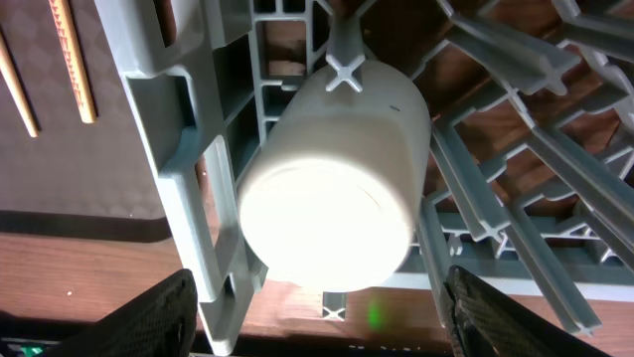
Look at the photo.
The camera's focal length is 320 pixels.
real distance the cup seen at x=332, y=179 to pixel x=41, y=225 (millimeters) = 278
distance camera to the cup seen at x=332, y=179 (millimeters) = 96
larger camera distance pixel x=265, y=328 or pixel x=41, y=225 = pixel x=265, y=328
Euclidean distance pixel x=123, y=282 to pixel x=194, y=237 (millimeters) = 233
